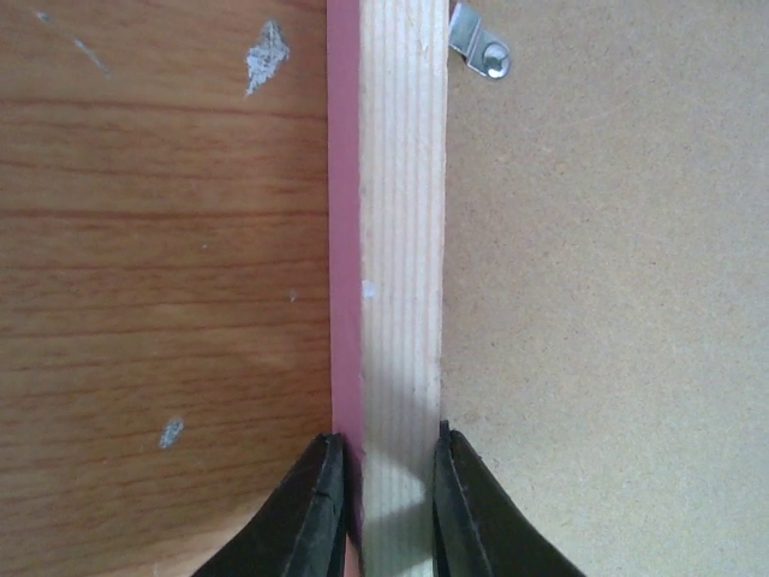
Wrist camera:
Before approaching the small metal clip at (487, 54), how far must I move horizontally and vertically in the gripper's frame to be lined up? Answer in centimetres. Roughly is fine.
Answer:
2 to the right, then 8 up
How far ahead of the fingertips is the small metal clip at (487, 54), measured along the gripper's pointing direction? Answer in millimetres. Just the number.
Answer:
34
